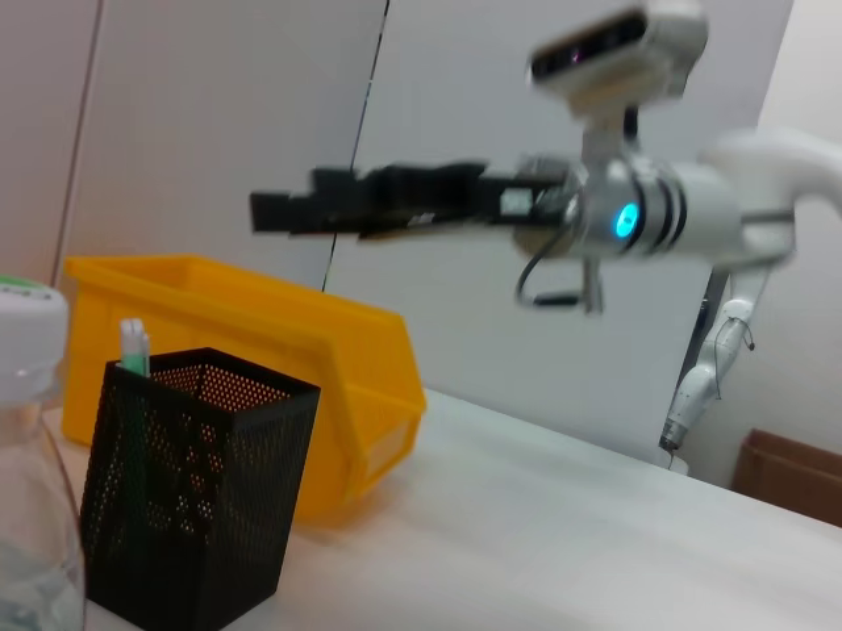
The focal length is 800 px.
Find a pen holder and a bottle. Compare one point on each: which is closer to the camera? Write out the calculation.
Pen holder: pixel (203, 441), depth ≈ 33.5 cm
Bottle: pixel (42, 581), depth ≈ 16.5 cm
Comparison: 16.5 < 33.5
Closer: bottle
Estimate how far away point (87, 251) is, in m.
0.59
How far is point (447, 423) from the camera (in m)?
0.78
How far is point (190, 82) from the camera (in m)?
0.64
